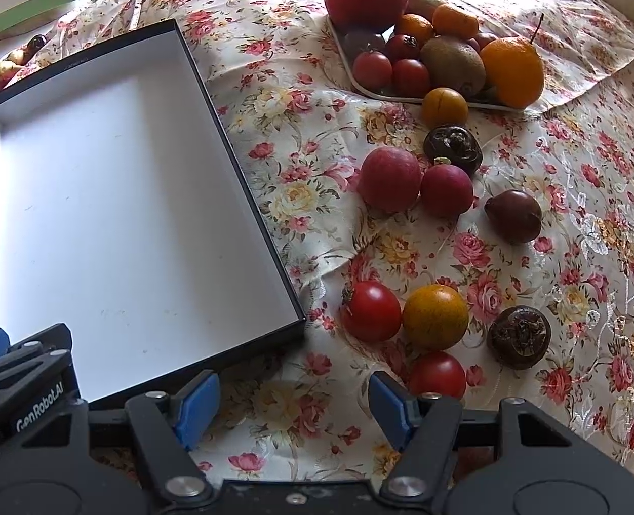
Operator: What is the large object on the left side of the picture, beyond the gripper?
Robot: It is a shallow white tray with a dark rim.
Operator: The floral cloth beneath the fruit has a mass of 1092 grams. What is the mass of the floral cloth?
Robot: 1092 grams
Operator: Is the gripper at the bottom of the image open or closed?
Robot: Open
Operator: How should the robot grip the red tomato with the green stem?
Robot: Gently, to avoid bruising it
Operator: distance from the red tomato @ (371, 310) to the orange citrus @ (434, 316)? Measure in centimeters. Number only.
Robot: 3.5
